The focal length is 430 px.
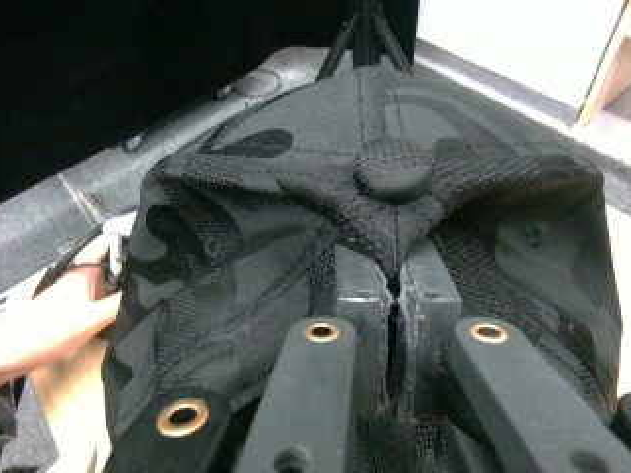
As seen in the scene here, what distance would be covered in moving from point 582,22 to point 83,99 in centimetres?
152.8

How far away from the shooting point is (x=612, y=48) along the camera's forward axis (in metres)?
1.179

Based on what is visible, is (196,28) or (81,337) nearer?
(81,337)

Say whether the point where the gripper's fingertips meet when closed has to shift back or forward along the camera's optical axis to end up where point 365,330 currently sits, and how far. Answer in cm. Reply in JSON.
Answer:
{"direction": "back", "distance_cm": 3.1}

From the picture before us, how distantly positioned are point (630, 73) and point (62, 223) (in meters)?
1.987

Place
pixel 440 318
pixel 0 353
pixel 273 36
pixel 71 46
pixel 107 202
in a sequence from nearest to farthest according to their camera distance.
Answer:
pixel 440 318, pixel 0 353, pixel 71 46, pixel 107 202, pixel 273 36

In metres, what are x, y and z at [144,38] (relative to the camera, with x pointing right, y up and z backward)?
(-0.542, 0.633, -1.400)

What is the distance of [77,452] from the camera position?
1.297ft

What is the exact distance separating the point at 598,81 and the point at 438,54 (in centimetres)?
59.9

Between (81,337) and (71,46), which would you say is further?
(71,46)

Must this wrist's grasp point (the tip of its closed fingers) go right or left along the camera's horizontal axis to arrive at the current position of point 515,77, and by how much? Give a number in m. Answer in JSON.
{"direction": "right", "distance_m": 0.693}

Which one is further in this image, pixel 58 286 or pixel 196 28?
pixel 196 28

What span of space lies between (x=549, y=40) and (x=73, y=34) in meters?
1.421

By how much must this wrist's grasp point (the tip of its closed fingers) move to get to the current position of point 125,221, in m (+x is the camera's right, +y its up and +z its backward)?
(-0.174, 0.019, -0.256)

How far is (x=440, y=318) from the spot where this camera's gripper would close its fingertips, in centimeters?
3.6

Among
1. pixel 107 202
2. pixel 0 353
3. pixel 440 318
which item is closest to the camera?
pixel 440 318

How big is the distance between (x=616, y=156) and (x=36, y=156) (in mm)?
1838

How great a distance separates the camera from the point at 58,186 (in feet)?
5.142

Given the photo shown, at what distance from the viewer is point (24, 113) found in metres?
1.293

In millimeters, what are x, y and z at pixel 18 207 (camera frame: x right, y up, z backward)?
(-1004, 97, -1517)

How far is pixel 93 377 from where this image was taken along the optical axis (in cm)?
43.8

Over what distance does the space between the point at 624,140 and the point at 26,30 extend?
1.800 m

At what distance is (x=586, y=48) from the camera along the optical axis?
48.30 inches

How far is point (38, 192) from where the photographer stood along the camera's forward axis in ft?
5.112

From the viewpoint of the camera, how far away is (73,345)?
0.374m

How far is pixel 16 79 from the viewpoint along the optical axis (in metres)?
1.224

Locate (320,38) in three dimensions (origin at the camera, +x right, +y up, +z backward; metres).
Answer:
(0.022, 0.796, -1.717)
